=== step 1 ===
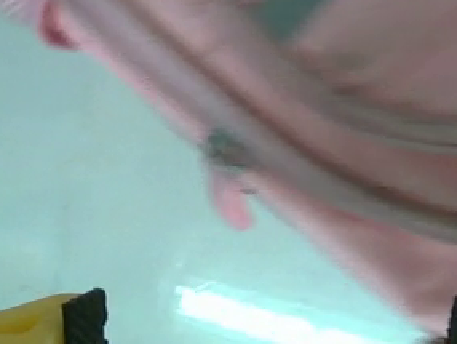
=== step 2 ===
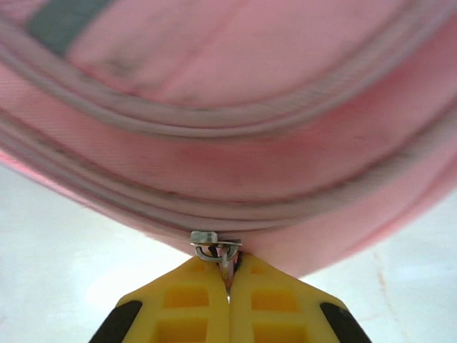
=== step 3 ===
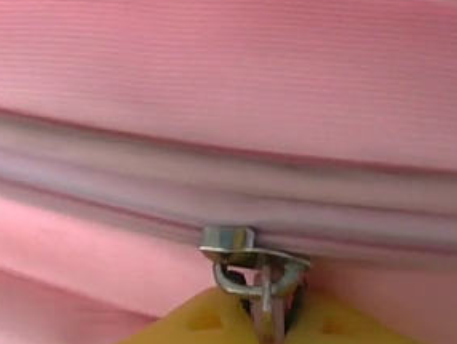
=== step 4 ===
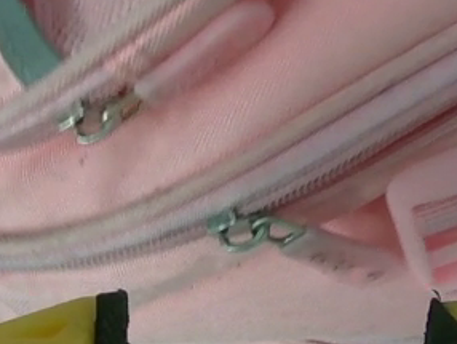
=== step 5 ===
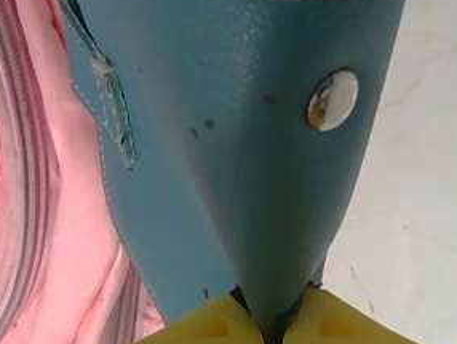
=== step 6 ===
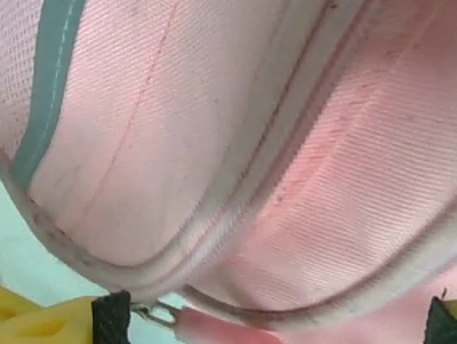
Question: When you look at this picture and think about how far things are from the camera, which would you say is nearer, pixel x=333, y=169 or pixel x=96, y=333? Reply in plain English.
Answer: Should be pixel x=96, y=333.

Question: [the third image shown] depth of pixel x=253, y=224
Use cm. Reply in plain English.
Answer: Estimated at 8.2 cm.

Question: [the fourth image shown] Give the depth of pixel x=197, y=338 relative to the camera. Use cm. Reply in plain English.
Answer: About 16.7 cm from the camera.

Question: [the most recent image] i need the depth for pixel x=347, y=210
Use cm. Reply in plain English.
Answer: Its depth is about 12.8 cm.

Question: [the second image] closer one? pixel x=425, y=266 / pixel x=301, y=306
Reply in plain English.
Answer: pixel x=301, y=306

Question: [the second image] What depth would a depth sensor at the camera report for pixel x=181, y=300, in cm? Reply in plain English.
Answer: 7.2 cm from the camera.

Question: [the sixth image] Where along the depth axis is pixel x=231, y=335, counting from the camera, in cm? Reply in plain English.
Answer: About 17.3 cm.

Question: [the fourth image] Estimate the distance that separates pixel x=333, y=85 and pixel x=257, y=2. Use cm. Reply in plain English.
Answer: They're about 2.3 cm apart.

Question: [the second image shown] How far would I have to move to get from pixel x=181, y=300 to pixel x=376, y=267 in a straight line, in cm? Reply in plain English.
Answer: ~17.9 cm

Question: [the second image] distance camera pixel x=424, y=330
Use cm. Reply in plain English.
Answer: Roughly 20.5 cm.

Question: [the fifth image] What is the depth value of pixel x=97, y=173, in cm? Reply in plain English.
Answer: 21.5 cm from the camera.

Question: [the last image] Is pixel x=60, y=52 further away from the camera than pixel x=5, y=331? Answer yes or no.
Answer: Yes.

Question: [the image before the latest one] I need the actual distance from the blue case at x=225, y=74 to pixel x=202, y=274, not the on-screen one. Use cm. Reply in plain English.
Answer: Around 5.2 cm, point to point.

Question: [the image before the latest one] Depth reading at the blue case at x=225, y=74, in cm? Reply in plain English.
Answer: About 6.8 cm from the camera.

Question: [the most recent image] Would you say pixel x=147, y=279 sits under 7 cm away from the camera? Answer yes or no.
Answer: No.

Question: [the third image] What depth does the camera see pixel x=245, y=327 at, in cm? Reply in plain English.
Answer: About 8.2 cm.

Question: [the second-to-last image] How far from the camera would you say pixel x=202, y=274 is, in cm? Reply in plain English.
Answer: Approximately 11.1 cm.

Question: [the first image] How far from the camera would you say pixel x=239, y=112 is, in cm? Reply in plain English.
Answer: It's roughly 14.6 cm from the lens.

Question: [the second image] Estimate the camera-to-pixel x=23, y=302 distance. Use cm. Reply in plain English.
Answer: Roughly 18.0 cm.

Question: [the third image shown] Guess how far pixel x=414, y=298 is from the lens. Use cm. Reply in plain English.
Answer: Approximately 8.1 cm.

